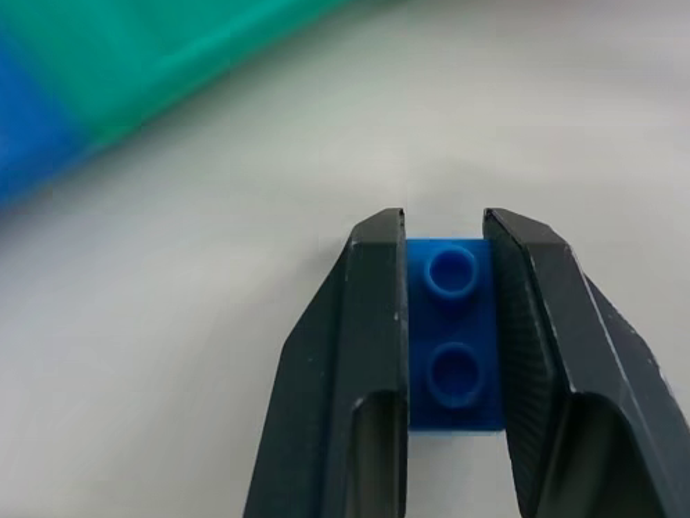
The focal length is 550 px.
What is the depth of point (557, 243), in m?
0.079
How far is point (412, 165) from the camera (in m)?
0.120
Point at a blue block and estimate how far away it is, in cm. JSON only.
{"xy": [452, 330], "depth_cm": 8.2}
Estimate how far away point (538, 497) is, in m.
0.066
